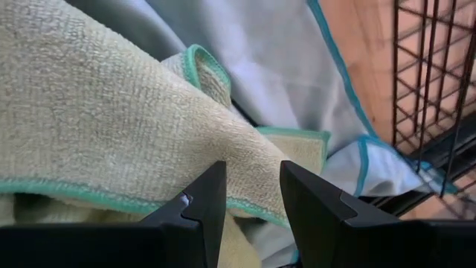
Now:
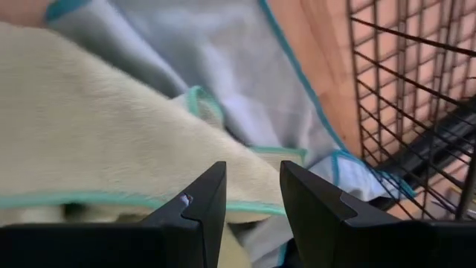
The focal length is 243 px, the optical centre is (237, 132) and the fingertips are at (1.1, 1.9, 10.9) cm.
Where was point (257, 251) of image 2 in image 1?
[268, 248]
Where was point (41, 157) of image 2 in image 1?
out of view
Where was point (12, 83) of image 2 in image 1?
out of view
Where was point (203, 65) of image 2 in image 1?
[206, 18]
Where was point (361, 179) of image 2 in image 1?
[393, 169]
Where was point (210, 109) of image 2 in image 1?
[213, 75]
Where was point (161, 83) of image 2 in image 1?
[150, 40]
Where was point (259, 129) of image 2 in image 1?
[274, 106]
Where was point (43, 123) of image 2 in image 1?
out of view
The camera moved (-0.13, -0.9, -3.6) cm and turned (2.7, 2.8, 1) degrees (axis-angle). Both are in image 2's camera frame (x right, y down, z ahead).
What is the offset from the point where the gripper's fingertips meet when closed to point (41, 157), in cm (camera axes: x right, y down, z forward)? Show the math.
Same point in image 1: out of view, so can't triangulate
Depth by eye ≈ 10.5 cm
Right of the camera = (x − centre x) × depth ÷ focal length = (41 − 237) × 10.5 ÷ 243 = -8.5 cm
Down from the camera = (y − centre y) × depth ÷ focal length = (157 − 132) × 10.5 ÷ 243 = 1.1 cm
Offset = (right, down, depth) − fingertips = (-8.5, 1.1, 10.5) − (1.1, 1.9, 10.9) = (-9.6, -0.8, -0.4) cm
Between the fingers? no
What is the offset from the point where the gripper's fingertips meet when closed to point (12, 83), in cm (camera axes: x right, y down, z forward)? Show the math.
Same point in image 1: out of view, so can't triangulate
Depth by eye ≈ 10.2 cm
Right of the camera ≈ -9.6 cm
Down from the camera ≈ -2.1 cm
Offset = (right, down, depth) − fingertips = (-9.6, -2.1, 10.2) − (1.1, 1.9, 10.9) = (-10.7, -4.0, -0.7) cm
Between the fingers? no
